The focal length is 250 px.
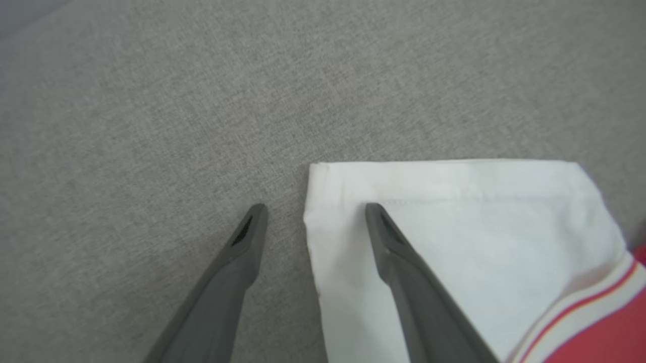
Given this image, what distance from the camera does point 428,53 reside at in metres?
0.12

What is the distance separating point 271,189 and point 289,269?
3.5cm

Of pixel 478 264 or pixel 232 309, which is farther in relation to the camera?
pixel 478 264

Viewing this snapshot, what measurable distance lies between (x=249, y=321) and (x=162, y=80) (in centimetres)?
11.1

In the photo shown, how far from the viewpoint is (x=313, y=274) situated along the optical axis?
0.345 feet

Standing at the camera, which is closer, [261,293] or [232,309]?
[232,309]

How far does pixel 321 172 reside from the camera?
10.7 centimetres

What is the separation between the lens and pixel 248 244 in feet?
0.27

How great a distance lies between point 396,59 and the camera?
11.6 cm

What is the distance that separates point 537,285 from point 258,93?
0.15 meters

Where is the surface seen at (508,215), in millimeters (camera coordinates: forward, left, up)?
(112, -85, -11)

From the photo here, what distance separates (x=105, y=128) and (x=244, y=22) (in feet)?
0.25

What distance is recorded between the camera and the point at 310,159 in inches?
4.27

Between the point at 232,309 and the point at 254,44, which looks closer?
the point at 232,309

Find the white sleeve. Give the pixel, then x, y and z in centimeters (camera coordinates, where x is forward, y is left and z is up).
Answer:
(454, 227), at (11.0, -5.9, -1.6)

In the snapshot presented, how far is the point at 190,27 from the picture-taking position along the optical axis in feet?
0.36

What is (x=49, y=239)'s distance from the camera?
96 mm

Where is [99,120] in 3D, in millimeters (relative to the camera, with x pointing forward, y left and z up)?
(102, 96, 31)
